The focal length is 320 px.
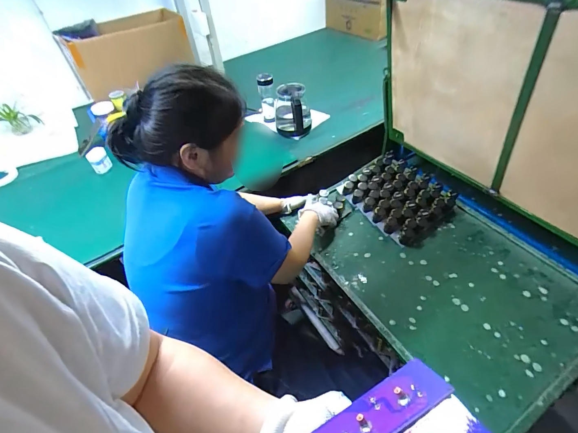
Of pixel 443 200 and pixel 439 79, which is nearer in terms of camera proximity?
pixel 439 79

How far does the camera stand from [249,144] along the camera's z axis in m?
1.138

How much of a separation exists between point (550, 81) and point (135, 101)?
86.8 cm

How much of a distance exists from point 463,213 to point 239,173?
783 mm

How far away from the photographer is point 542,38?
662mm

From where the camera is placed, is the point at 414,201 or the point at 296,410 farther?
the point at 414,201

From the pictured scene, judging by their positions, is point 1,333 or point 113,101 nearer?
point 1,333

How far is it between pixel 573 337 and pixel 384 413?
2.718 feet

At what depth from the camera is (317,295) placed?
1.133 meters

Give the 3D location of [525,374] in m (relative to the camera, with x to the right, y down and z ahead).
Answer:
(0.546, 0.364, 0.733)

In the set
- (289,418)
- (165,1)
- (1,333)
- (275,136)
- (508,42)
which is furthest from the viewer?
(165,1)

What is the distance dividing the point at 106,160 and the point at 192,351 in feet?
3.503

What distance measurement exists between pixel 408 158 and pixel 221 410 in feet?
3.821

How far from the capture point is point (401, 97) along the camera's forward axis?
3.632 ft

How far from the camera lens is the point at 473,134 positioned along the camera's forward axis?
0.988 meters

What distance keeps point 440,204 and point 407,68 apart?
1.490 ft

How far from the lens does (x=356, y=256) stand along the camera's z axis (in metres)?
0.998

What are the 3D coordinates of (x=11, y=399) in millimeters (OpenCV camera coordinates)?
(-137, 91, 157)

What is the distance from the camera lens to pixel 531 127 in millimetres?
802

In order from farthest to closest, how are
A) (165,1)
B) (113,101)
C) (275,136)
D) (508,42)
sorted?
(165,1)
(113,101)
(275,136)
(508,42)

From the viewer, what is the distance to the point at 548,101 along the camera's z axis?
2.405 ft

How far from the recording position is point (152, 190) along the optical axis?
0.642 metres

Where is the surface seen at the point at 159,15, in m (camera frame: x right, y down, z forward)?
(-0.725, -1.123, 1.774)
